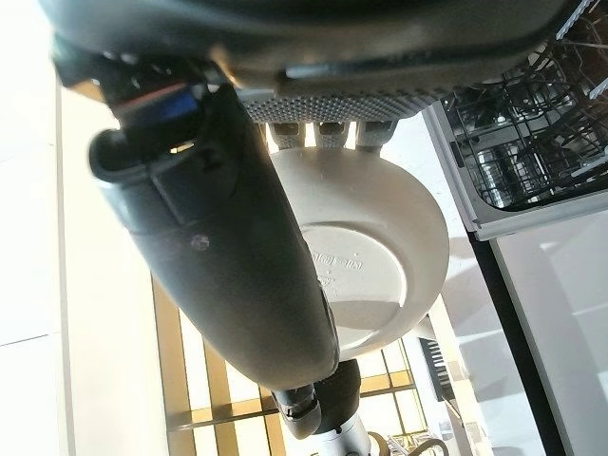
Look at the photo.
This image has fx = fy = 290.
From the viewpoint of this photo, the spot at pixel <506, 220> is 306 millimeters away.
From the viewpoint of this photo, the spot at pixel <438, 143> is 341 millimeters away.
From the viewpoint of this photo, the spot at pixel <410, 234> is 122 millimeters away.
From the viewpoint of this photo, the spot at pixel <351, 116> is 74 millimeters away.
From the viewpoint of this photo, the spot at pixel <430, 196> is 130 millimeters away.
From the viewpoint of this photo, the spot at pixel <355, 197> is 118 millimeters away.
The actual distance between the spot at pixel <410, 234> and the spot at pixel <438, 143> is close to 271 millimeters.
